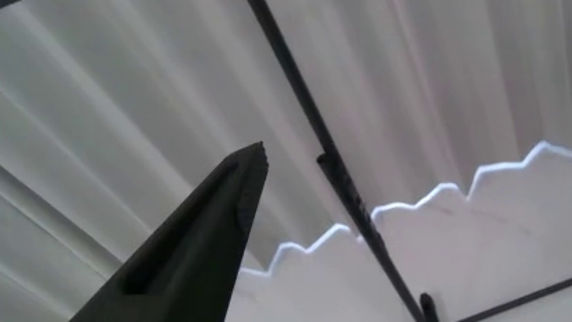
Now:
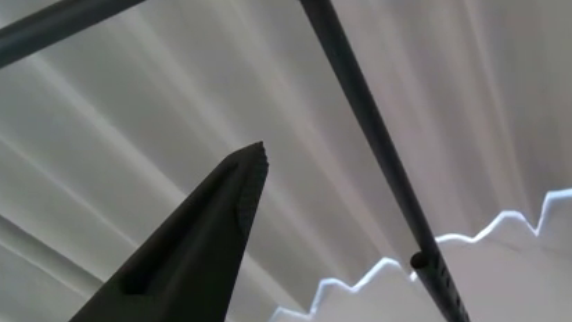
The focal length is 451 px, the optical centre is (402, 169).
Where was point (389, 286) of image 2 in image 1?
[339, 247]
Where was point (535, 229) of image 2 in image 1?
[466, 196]
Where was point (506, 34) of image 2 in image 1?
[429, 23]
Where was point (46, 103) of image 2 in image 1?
[44, 69]
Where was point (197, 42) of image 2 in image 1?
[172, 21]
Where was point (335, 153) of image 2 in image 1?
[289, 122]
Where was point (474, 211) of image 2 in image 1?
[414, 184]
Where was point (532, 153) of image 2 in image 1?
[460, 128]
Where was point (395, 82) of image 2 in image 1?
[338, 61]
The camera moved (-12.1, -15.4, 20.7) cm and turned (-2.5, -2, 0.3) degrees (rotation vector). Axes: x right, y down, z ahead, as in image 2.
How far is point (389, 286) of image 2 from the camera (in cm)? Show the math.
Same point in image 1: (339, 247)
Lens distortion: small
With the camera's turn undone = (339, 247) rotated by (2.5, 2, -0.3) degrees = (356, 227)
Shift in y = 227 - 286 = -59 px
Pixels from centre = 227 - 169 = 58 px
Depth = (focal length * move down - pixels from centre * move ahead) / shift = (451 * (-15.4) - 58 * 20.7) / (-59) = (-6945.4 - 1200.6) / (-59) = -8146 / (-59) = 138.1 cm
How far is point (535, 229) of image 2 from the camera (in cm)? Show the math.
Same point in image 1: (466, 196)
Lens distortion: small
With the camera's turn undone = (466, 196) rotated by (2.5, 2, -0.3) degrees = (482, 176)
Shift in x = 482 - 535 = -53 px
Pixels from centre = 482 - 402 = 80 px
Depth = (focal length * move right - pixels from centre * move ahead) / shift = (451 * (-12.1) - 80 * 20.7) / (-53) = (-5457.1 - 1656) / (-53) = -7113.1 / (-53) = 134.2 cm
